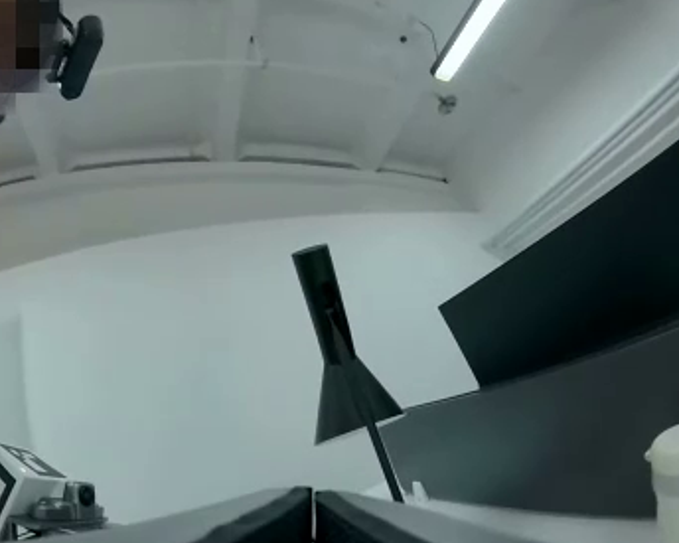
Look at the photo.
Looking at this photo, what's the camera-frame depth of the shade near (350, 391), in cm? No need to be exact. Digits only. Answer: 36
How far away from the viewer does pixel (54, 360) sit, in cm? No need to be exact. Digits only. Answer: 117
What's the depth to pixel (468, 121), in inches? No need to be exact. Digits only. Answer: 133
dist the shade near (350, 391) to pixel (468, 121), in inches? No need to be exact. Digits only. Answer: 153
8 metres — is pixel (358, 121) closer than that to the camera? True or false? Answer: true
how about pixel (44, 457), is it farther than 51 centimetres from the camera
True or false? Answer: true
